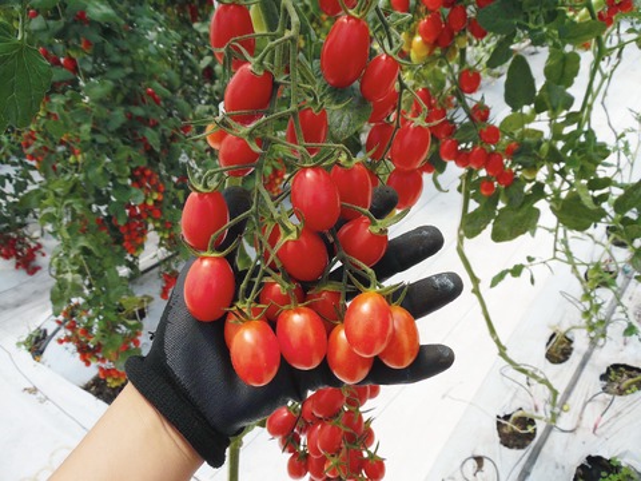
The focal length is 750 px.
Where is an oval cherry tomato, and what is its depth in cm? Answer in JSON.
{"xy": [345, 51], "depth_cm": 39.4}
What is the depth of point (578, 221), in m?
0.629
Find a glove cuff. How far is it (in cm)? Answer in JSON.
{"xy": [178, 410], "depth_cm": 50.4}
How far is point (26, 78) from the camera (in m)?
0.383
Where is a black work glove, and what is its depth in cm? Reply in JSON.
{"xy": [235, 404], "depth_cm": 50.6}
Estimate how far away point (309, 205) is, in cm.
39.1
